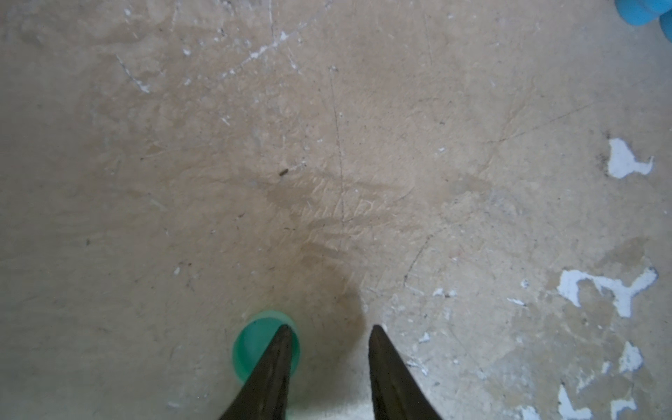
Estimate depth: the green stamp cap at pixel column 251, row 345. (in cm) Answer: About 9.6 centimetres
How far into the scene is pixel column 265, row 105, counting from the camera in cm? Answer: About 10.5 centimetres
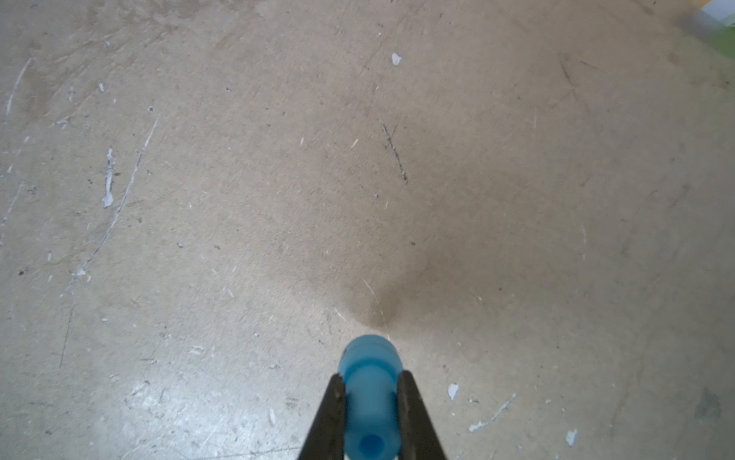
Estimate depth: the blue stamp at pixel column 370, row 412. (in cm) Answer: About 7.9 centimetres
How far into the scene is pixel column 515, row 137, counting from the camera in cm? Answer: About 15.3 centimetres
